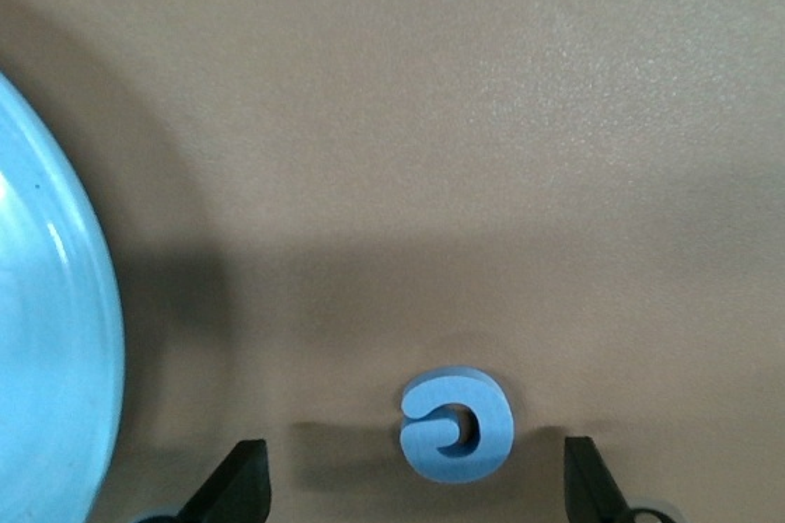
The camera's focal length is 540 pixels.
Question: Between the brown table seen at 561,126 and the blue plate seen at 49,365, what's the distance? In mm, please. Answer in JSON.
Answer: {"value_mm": 153}

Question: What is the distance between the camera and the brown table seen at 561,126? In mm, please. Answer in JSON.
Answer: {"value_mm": 144}

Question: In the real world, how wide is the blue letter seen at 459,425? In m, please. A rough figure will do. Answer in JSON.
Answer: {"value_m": 0.03}

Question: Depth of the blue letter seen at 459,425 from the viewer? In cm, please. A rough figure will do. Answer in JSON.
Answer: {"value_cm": 15}

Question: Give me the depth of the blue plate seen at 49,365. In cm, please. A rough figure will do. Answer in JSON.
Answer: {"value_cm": 15}

